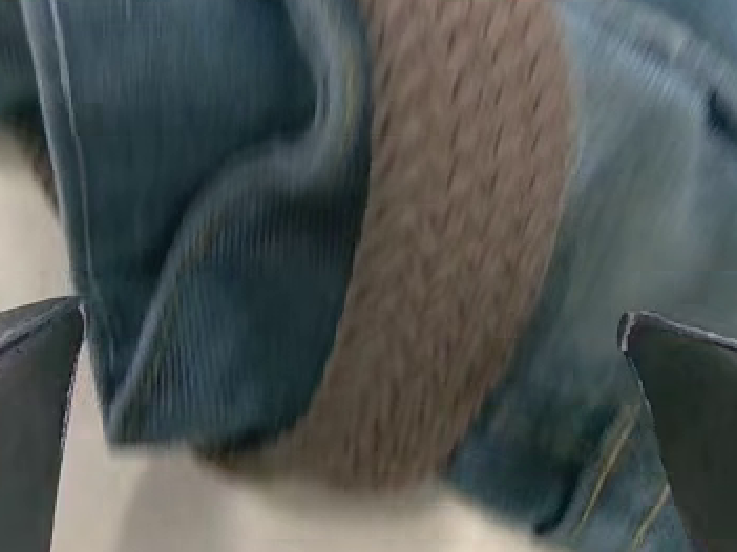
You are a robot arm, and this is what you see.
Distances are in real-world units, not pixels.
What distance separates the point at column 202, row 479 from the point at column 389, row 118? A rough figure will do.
Roughly 6cm.
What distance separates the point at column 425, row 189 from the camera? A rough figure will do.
Roughly 10cm.
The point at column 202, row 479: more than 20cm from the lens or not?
No.
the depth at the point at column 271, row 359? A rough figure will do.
Roughly 12cm.
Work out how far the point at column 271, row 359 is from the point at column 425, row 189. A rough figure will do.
Roughly 3cm.
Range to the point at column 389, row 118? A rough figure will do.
Roughly 10cm.
